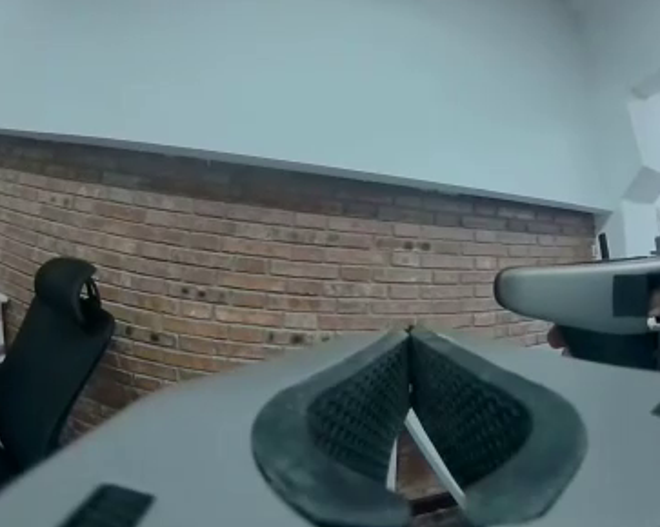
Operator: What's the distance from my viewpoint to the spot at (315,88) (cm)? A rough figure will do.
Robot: 86
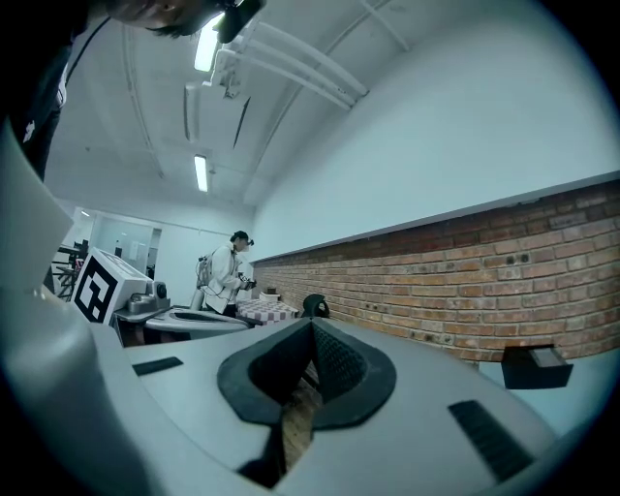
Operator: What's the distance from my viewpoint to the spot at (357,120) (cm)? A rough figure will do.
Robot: 103
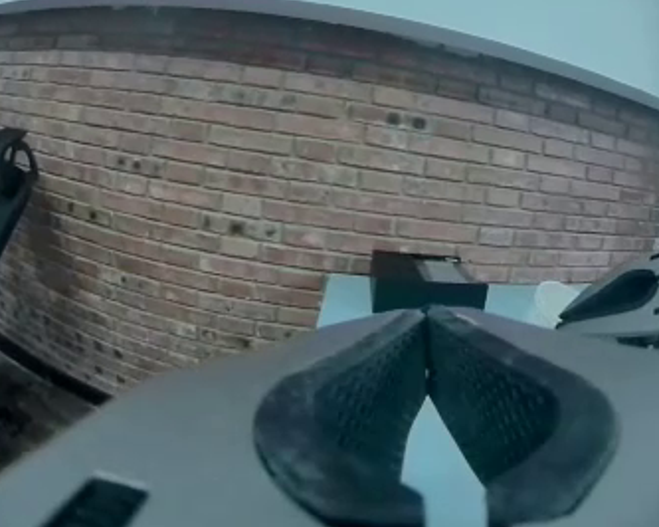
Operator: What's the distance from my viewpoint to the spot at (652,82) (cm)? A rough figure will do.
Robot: 44
